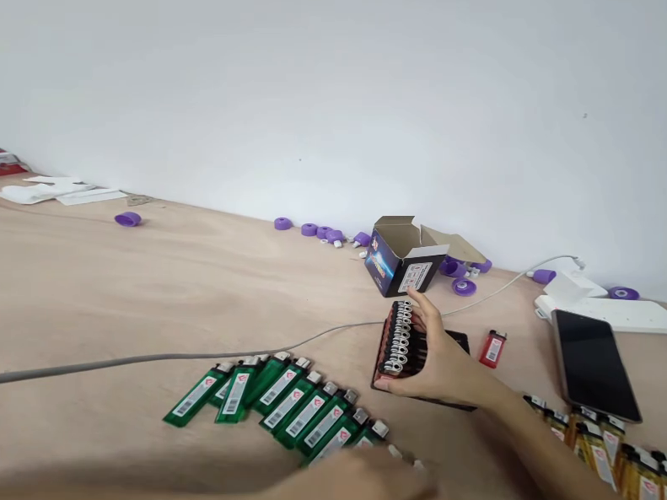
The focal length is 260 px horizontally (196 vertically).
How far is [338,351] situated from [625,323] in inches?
18.66

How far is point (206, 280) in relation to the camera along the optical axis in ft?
1.515

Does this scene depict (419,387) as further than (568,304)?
No

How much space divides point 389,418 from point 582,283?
0.395m

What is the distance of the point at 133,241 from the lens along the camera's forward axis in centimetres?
56.0

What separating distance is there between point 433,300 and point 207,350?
14.19 inches

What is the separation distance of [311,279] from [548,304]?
418 millimetres

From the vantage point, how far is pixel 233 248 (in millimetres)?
556

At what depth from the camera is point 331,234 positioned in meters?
0.588

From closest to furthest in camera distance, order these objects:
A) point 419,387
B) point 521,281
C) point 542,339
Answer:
point 419,387 < point 542,339 < point 521,281

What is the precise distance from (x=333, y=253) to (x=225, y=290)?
0.223 m

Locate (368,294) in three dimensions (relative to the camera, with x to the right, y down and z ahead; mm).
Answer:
(62, 102, 451)

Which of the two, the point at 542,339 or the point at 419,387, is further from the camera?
the point at 542,339

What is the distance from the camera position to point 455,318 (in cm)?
41.7

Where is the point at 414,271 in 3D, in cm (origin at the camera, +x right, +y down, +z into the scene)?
(12.8, 4.5, 40.2)

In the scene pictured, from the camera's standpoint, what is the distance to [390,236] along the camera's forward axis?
461mm

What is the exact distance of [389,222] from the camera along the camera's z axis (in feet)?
1.491

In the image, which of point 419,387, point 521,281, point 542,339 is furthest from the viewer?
point 521,281

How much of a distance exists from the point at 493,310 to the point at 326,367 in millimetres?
308

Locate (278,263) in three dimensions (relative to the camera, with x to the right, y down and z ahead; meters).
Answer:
(-0.103, 0.033, 0.514)

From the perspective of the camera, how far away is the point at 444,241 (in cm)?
46.1

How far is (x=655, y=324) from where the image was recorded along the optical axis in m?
0.388
